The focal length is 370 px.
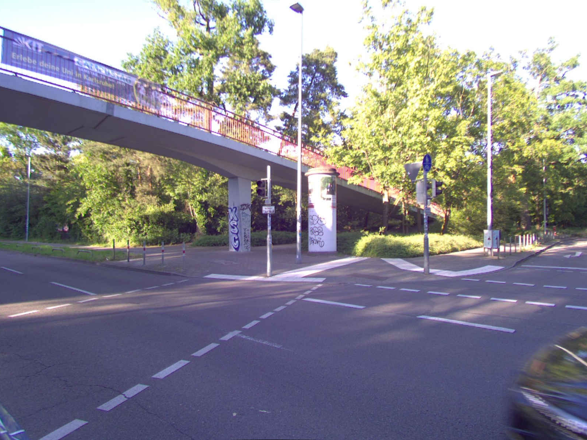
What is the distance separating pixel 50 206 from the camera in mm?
35325

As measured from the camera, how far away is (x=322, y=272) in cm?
1261

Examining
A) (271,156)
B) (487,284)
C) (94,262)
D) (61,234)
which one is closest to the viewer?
(487,284)

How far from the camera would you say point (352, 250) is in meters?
18.0

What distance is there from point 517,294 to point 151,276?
10828 millimetres

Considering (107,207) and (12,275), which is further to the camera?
(107,207)

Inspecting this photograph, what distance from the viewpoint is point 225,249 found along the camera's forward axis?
71.5 feet

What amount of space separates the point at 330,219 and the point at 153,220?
1441cm

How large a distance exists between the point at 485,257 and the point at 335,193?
7.57 m

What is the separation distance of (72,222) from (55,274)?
62.1ft

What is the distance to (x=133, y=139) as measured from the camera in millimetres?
14252

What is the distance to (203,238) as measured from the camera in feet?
90.5

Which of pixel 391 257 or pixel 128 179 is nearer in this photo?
pixel 391 257

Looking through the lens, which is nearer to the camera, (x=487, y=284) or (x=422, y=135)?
(x=487, y=284)

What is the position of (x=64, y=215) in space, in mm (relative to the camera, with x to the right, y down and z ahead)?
(-18430, -354, 28717)

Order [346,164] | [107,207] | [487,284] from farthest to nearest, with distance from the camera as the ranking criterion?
[107,207] > [346,164] > [487,284]

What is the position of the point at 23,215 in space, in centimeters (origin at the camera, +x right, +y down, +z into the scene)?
(-2883, -53, 3780)

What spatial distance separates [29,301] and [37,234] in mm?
36282

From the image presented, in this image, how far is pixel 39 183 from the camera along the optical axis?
44.5 m

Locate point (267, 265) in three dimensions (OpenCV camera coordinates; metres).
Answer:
(-1.01, 1.74, 14.30)

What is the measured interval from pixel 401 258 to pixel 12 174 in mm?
51137

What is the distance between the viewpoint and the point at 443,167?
1844 centimetres

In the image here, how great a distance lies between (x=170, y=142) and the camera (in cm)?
1506
